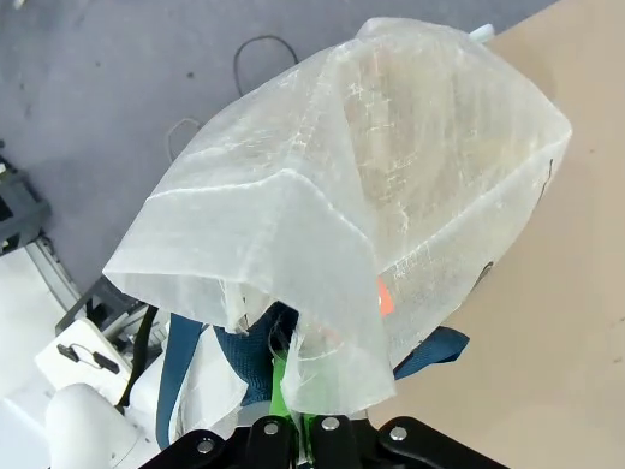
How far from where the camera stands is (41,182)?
2095 mm

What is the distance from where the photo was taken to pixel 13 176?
6.906ft

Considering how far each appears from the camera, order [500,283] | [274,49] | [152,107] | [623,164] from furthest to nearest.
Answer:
[152,107], [274,49], [500,283], [623,164]

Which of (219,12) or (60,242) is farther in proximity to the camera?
(60,242)

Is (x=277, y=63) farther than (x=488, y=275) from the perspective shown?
Yes

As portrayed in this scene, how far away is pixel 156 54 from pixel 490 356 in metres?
1.529

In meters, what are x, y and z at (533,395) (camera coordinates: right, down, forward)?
(0.273, 0.195, 0.463)

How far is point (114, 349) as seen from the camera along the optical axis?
96.0 centimetres

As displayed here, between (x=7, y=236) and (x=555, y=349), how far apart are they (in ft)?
7.958

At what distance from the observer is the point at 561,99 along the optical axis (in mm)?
319

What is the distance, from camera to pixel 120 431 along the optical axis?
1.774 feet

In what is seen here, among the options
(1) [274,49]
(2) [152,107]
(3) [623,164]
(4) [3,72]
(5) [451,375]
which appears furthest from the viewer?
(4) [3,72]

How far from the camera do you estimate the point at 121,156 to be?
5.760 feet

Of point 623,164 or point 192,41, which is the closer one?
point 623,164

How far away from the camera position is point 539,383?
1.483 feet

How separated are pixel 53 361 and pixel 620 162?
56.67 inches

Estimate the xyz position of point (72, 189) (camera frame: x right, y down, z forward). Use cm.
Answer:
(-122.7, -24.5, 199.5)

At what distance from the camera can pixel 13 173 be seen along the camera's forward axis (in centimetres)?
215.9

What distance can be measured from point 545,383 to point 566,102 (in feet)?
1.068

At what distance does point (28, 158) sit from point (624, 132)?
8.518ft

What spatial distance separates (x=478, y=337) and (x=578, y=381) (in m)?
0.144

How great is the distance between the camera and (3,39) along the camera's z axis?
69.16 inches

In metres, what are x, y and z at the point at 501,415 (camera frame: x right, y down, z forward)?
(0.246, 0.232, 0.493)
